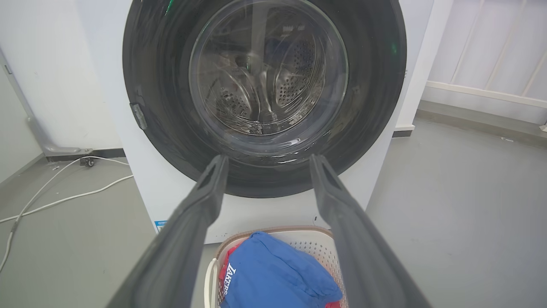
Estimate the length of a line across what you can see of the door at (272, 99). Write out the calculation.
Physical size ≈ 48.3 cm
Edges: (129, 99), (398, 99)
Size in pixels = 398 − 129 = 269 px
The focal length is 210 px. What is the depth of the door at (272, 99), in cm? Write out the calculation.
Depth = focal length × physical size ÷ size in pixels = 210 × 48.3 ÷ 269 = 37.7 cm
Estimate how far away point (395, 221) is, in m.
0.73
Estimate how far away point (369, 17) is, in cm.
33.0
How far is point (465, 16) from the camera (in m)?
1.38
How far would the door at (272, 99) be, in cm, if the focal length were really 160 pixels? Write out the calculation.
Depth = focal length × physical size ÷ size in pixels = 160 × 48.3 ÷ 269 = 28.7 cm
